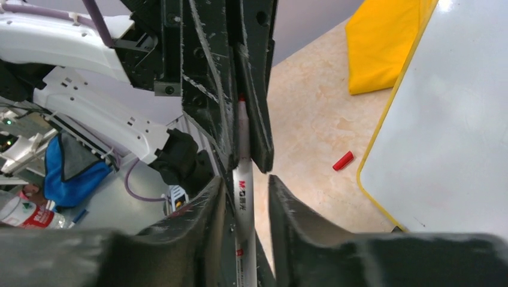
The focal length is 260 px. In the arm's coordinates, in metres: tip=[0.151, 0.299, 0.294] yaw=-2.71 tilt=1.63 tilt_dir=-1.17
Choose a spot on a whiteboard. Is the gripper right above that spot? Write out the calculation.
Whiteboard: pixel (432, 174)
Going straight down, the gripper lands at: (247, 180)
Gap right in the image: about 0.138 m
Gap up in the image: about 0.083 m
Image right, in the arm's axes = (cos(yaw), sin(yaw)) = (cos(-2.71), sin(-2.71)) = (-0.908, -0.418)
Image up, in the arm's axes = (-sin(yaw), cos(yaw)) = (0.418, -0.908)
Move = gap right * image right + gap up * image up = 0.138 * (-0.908, -0.418) + 0.083 * (0.418, -0.908) = (-0.091, -0.133) m
Target = tip + move = (0.151, 0.299) + (-0.091, -0.133) = (0.060, 0.166) m
Distance to move = sqrt((-0.091)^2 + (-0.133)^2) = 0.161 m
Lined up (within 0.02 m)? 0.161 >= 0.02, so no
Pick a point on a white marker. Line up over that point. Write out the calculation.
White marker: pixel (242, 173)
Going straight down, the gripper lands at: (247, 180)
Gap right in the image: about 0.008 m
Gap up in the image: about -0.011 m, after correcting for the viewing angle (in raw pixels, the point is above the landing spot)
Image right, in the arm's axes = (cos(yaw), sin(yaw)) = (cos(-2.71), sin(-2.71)) = (-0.908, -0.418)
Image up, in the arm's axes = (-sin(yaw), cos(yaw)) = (0.418, -0.908)
Move = gap right * image right + gap up * image up = 0.008 * (-0.908, -0.418) + (-0.011) * (0.418, -0.908) = (-0.012, 0.007) m
Target = tip + move = (0.151, 0.299) + (-0.012, 0.007) = (0.139, 0.306) m
Distance to move = sqrt((-0.012)^2 + 0.007^2) = 0.014 m
Lined up before the move (within 0.02 m)? 0.014 < 0.02, so yes
